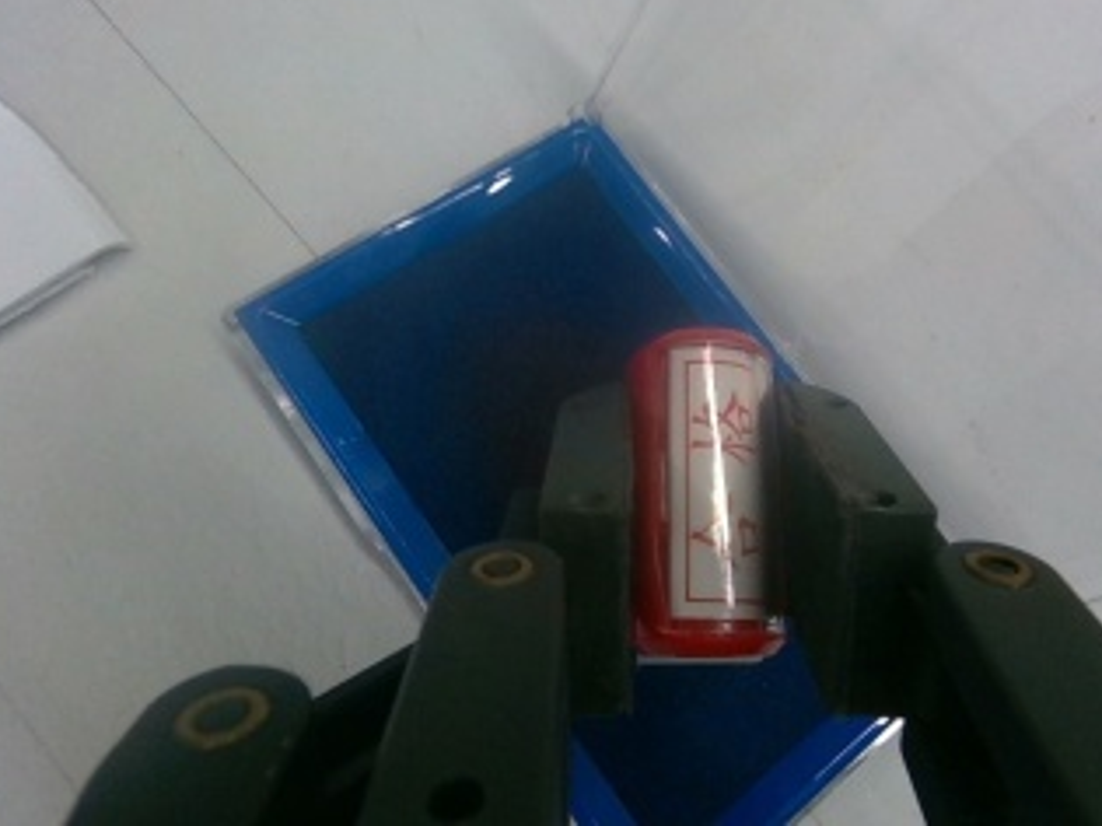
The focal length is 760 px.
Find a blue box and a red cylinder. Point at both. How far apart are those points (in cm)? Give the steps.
Blue box: pixel (484, 309), depth ≈ 14.8 cm
Red cylinder: pixel (701, 372), depth ≈ 10.4 cm
Offset in the image plane ≈ 4.1 cm
Depth offset = 14.8 − 10.4 = 4.4 cm
Total distance = √(offset in the image plane² + depth offset²) = √(4.1² + 4.4²) = 6.0 cm
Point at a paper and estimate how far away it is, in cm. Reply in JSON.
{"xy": [5, 229], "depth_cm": 15.1}
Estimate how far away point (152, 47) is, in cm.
17.0
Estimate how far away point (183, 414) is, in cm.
14.9
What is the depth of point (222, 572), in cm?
14.2
